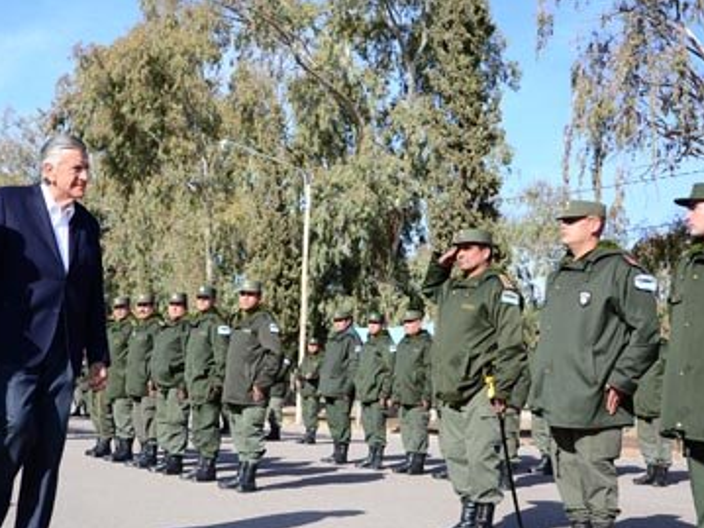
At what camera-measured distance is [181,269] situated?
39455 millimetres

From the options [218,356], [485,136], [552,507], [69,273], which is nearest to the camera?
[69,273]

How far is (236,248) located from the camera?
130 ft

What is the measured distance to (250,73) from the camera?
3920cm

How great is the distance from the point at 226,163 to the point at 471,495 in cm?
3277

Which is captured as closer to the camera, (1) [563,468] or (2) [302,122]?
(1) [563,468]

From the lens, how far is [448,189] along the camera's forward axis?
112 ft

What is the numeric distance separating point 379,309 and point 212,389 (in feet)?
78.4

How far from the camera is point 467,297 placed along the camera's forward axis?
814 centimetres

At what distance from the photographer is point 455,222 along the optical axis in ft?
111

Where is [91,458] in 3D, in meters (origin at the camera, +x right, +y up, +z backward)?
(-3.42, -2.55, -14.48)

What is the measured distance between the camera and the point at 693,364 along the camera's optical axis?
6289 millimetres

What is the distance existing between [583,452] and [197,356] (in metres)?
6.34

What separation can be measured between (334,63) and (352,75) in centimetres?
69

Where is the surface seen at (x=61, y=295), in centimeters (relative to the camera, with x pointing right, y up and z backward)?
(-159, -17, -603)

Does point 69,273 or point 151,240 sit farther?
point 151,240

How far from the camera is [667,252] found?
82.6 ft

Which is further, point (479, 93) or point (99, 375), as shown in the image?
point (479, 93)

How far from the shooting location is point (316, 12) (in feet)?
119

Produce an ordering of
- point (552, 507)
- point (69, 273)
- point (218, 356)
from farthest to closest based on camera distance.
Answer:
point (218, 356) > point (552, 507) > point (69, 273)

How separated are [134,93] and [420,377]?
84.4 feet

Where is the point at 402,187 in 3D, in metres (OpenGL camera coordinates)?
(1.57, 2.36, -34.50)

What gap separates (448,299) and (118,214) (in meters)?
34.7
